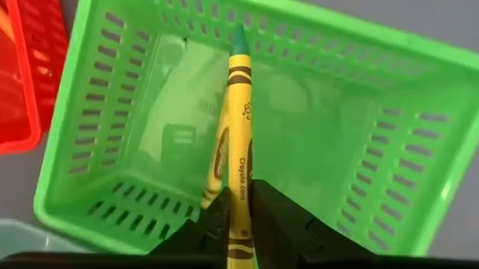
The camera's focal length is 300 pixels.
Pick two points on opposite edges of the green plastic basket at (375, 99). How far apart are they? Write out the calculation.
True size ≈ 15.2 cm
Edge pixels: (60, 91), (459, 181)
Apparent size = √((459 − 60)² + (181 − 91)²) = 409 px
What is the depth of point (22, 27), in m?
0.118
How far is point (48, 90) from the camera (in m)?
0.134
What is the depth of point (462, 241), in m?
0.164
